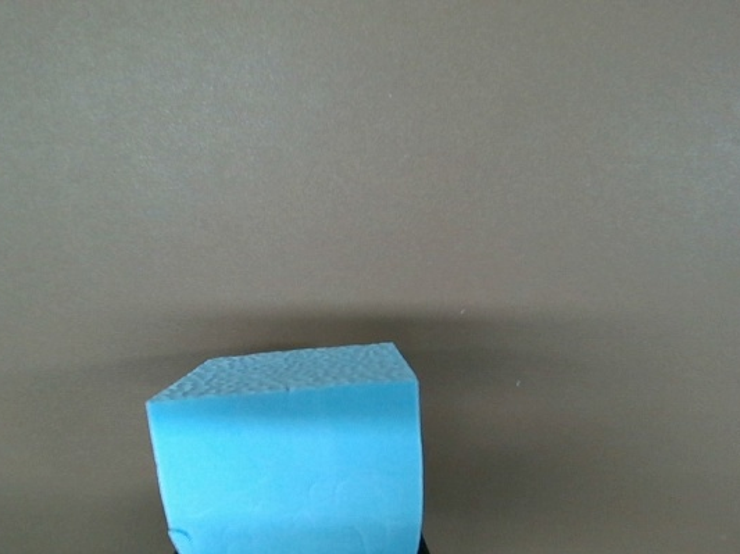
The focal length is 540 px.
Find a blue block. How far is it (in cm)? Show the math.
Location: (286, 451)
Edge pixels: (164, 507), (421, 485)
Apparent size = sqrt((421 - 164)**2 + (507 - 485)**2) = 258 px
Physical size ~ 6.0 cm
Depth = focal length * physical size / apparent size = 540 * 6.0 / 258 = 12.6 cm
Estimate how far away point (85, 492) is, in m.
0.196
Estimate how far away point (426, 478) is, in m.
0.210
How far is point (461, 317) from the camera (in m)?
0.197
